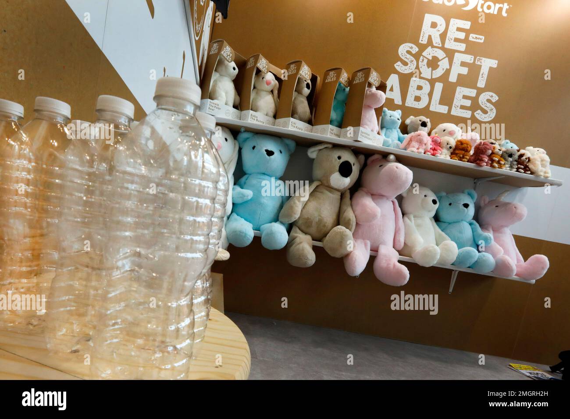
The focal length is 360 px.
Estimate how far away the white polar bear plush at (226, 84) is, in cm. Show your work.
Edges: (225, 59), (219, 104)
True size ≈ 26.2 cm
Apparent size = sqrt((225 - 219)^2 + (104 - 59)^2) = 45 px
Depth = focal length * true size / apparent size = 360 * 26.2 / 45 = 209.6 cm
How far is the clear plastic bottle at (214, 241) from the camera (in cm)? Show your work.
Edges: (207, 114), (204, 337)
True size ≈ 36.4 cm
Apparent size = sqrt((207 - 204)^2 + (337 - 114)^2) = 223 px
Depth = focal length * true size / apparent size = 360 * 36.4 / 223 = 58.8 cm
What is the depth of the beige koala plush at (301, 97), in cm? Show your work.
Edges: (301, 76), (301, 121)
True size ≈ 27.7 cm
Apparent size = 121 - 76 = 45 px
Depth = focal length * true size / apparent size = 360 * 27.7 / 45 = 221.6 cm
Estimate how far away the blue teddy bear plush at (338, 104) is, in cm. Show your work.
Edges: (343, 84), (334, 126)
True size ≈ 26.1 cm
Apparent size = sqrt((343 - 334)^2 + (126 - 84)^2) = 43 px
Depth = focal length * true size / apparent size = 360 * 26.1 / 43 = 218.5 cm
